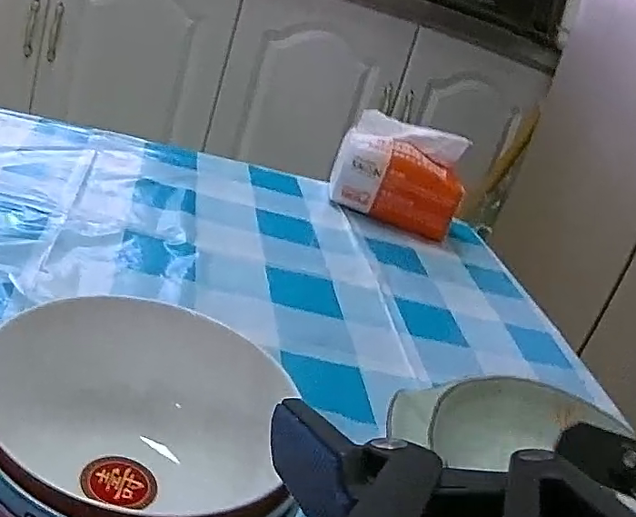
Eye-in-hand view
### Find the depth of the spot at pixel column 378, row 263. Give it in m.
0.52

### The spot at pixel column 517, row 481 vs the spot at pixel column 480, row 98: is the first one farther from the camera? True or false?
False

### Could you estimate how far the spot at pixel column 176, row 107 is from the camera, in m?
1.29

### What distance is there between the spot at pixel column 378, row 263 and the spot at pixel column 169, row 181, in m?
0.17

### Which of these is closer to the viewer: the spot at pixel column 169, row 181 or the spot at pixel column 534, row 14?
spot at pixel column 169, row 181

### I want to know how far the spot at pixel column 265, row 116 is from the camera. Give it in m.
1.35

